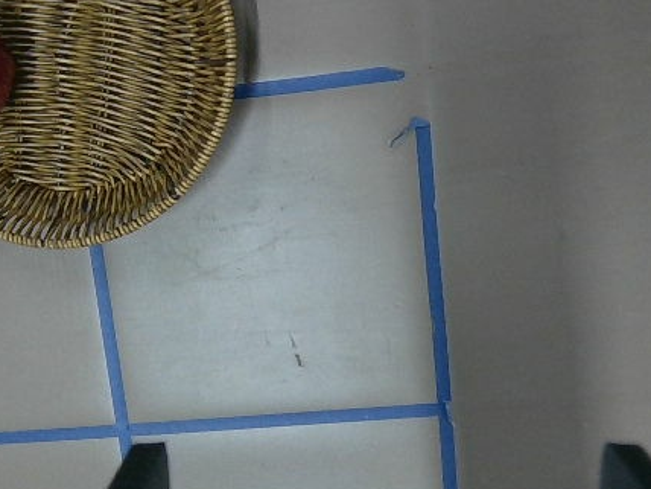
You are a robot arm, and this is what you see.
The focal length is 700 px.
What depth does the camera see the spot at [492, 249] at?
483 millimeters

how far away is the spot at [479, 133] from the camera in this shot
470 millimeters

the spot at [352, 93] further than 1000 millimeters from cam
nope

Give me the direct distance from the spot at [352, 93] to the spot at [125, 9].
161 millimeters

